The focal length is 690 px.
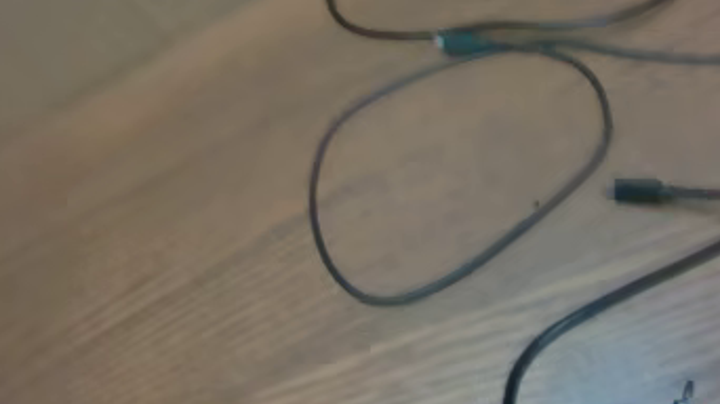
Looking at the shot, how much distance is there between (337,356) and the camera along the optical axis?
38.5 cm

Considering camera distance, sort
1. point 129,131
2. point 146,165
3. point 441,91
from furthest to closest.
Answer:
1. point 129,131
2. point 146,165
3. point 441,91

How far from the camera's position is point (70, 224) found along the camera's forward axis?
549 millimetres

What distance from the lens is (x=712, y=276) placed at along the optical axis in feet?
1.079

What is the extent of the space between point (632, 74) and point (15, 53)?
0.523m

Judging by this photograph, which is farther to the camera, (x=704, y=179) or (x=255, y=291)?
(x=255, y=291)

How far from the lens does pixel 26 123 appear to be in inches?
26.16

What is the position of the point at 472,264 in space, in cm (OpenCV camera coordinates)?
(6.2, 3.4, 38.2)

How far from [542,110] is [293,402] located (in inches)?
8.97

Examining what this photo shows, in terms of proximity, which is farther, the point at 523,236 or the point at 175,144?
the point at 175,144

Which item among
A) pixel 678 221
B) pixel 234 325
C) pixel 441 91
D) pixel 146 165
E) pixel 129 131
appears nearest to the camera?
pixel 678 221

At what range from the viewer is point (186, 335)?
0.437m

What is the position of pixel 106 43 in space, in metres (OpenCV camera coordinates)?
(-0.237, -0.148, 0.626)

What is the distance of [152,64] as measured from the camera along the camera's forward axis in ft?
2.066

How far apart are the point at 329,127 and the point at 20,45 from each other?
326mm

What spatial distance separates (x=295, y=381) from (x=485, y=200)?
0.494 feet

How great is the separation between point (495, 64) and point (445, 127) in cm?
5.7

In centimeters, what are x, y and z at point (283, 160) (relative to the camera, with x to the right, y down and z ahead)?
(-5.6, -2.9, 48.9)

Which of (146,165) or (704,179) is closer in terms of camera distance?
(704,179)

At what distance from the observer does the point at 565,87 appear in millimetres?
425

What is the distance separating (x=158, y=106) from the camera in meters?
0.590

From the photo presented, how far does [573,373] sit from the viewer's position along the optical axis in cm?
33.0

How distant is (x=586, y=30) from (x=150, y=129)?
353mm
